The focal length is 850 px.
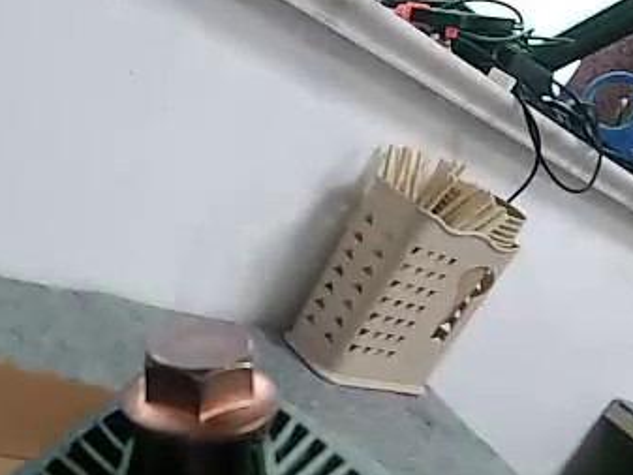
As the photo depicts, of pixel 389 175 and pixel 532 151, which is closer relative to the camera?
pixel 389 175

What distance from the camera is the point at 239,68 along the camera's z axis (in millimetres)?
608

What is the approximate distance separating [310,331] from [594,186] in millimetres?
386

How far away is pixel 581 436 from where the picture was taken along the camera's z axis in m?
1.221

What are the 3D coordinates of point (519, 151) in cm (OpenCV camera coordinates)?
(19.8, -8.4, 86.6)

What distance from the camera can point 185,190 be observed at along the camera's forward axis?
62.5 centimetres

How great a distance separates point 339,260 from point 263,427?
2.092 ft

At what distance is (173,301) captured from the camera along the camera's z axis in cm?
66.8

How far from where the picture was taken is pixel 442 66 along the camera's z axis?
0.714m

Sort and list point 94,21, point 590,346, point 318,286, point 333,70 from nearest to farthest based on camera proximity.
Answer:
point 94,21 < point 333,70 < point 318,286 < point 590,346

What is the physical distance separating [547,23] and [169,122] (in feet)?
2.049

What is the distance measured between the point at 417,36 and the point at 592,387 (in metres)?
0.676

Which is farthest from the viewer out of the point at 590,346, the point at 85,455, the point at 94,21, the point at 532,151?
the point at 590,346

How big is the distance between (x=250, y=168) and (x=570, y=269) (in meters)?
0.495

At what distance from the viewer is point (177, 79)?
0.579 metres

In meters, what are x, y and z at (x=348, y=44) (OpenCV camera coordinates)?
(0.024, -0.148, 0.663)

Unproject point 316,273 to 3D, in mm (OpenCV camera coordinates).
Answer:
(0, 32, 764)

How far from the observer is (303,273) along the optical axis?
75.4 centimetres

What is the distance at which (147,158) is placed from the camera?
0.591 metres

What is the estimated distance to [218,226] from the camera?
2.178 ft

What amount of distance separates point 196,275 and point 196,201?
0.067 m

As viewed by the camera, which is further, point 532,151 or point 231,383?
point 532,151

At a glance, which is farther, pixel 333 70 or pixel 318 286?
pixel 318 286
